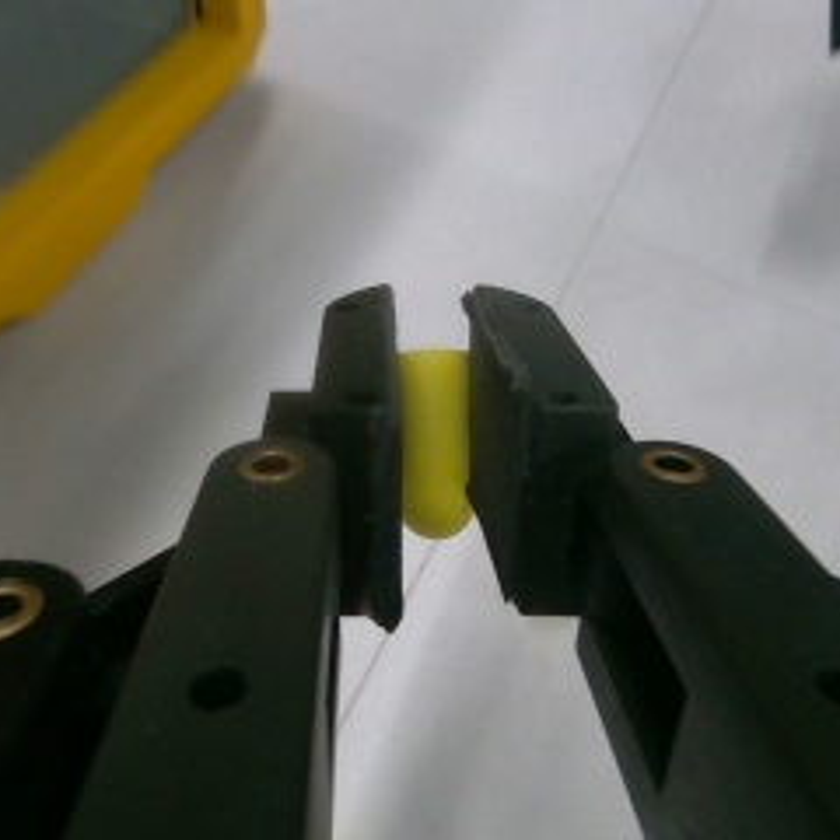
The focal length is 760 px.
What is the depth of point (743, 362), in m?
0.222
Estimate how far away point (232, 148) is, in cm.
25.1
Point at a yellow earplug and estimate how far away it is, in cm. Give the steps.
Pixel: (435, 460)
Edges: (433, 351), (437, 536)
Apparent span = sqrt((437 - 433)^2 + (536 - 351)^2) = 185 px
Real span ≈ 2.4 cm
Distance from the camera = focal length * real span / apparent span = 760 * 2.4 / 185 = 9.9 cm
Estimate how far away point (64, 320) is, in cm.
21.3
